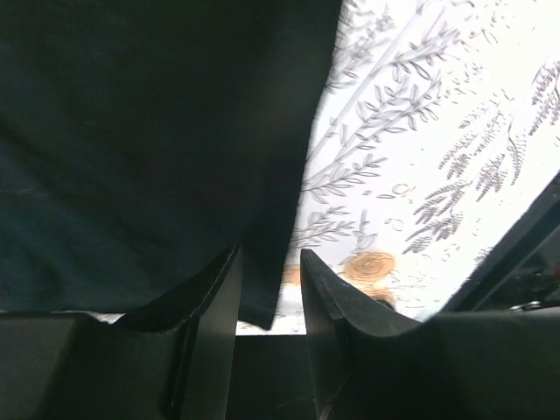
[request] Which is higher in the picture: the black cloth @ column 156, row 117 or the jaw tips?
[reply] The black cloth @ column 156, row 117 is higher in the picture.
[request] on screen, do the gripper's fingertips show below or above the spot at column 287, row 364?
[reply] In the picture, the gripper's fingertips are above the spot at column 287, row 364.
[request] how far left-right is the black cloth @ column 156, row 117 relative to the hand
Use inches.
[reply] From here, 1.5 inches left.
